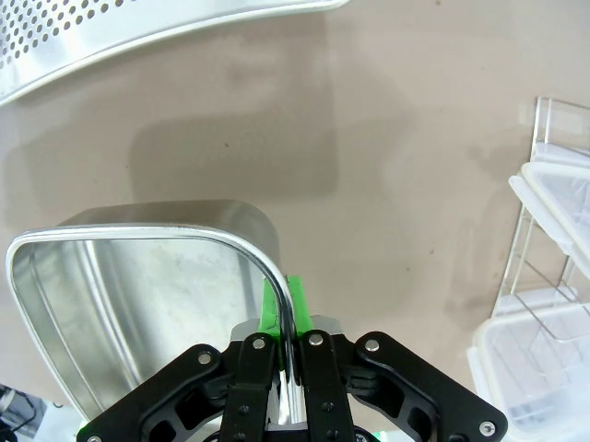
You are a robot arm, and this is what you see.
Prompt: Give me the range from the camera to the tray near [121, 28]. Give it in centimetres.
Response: About 20.3 cm from the camera.

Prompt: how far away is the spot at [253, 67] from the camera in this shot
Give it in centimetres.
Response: 22.2 cm or so.

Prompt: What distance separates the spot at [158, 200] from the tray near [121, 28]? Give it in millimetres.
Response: Best guess: 148 mm.

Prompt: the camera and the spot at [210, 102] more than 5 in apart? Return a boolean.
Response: True

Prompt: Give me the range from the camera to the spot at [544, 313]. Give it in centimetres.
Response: Roughly 27.5 cm from the viewpoint.

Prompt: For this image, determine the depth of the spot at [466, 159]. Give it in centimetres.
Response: It's roughly 24.7 cm from the lens.

